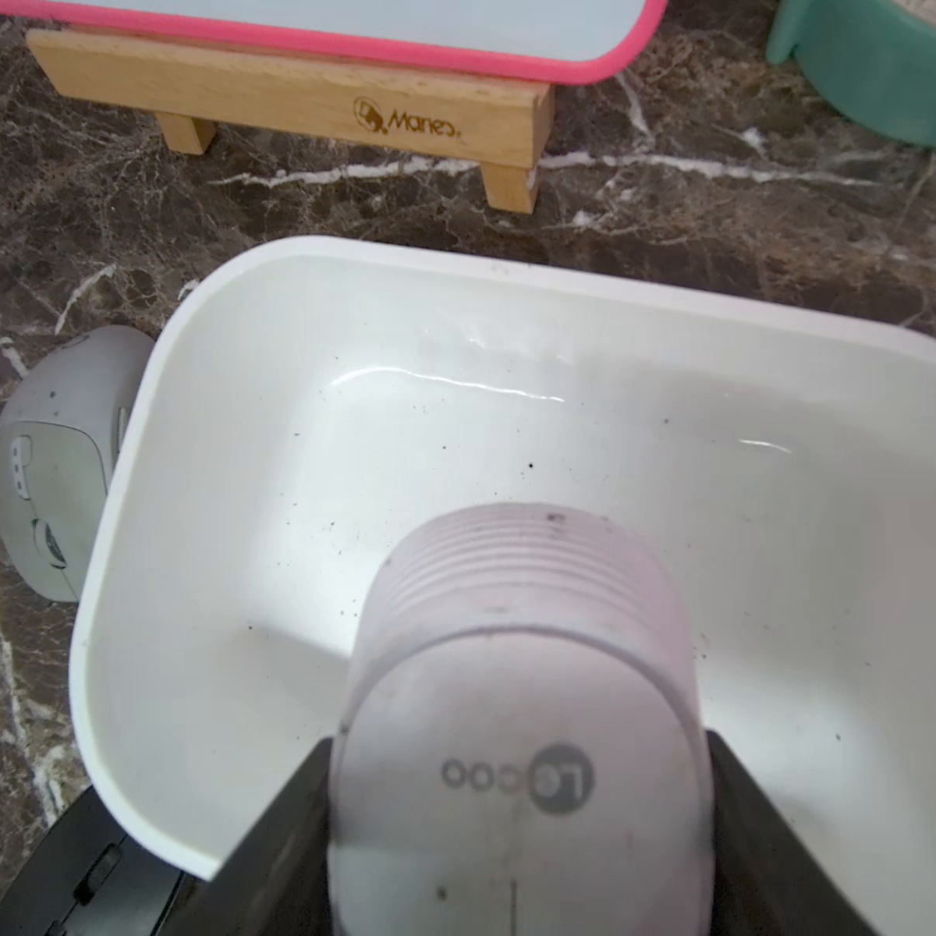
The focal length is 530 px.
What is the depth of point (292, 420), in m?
0.212
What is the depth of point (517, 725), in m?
0.069
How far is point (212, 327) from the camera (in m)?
0.167
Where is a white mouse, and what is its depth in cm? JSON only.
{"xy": [60, 427], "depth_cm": 19.6}
